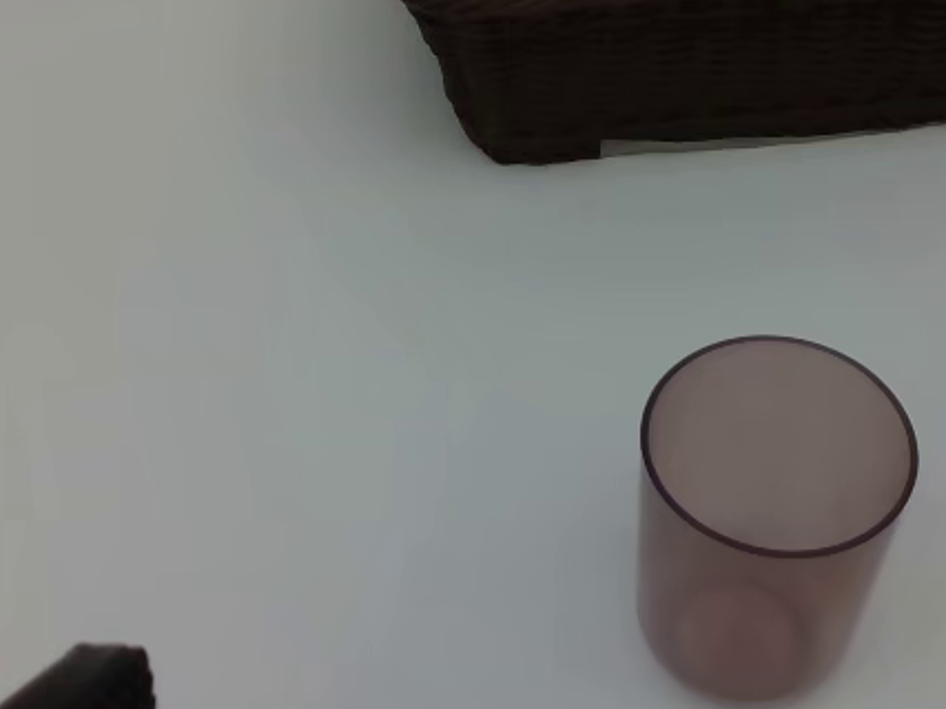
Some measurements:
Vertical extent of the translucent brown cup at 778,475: 0.094 metres
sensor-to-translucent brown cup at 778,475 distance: 0.388 metres
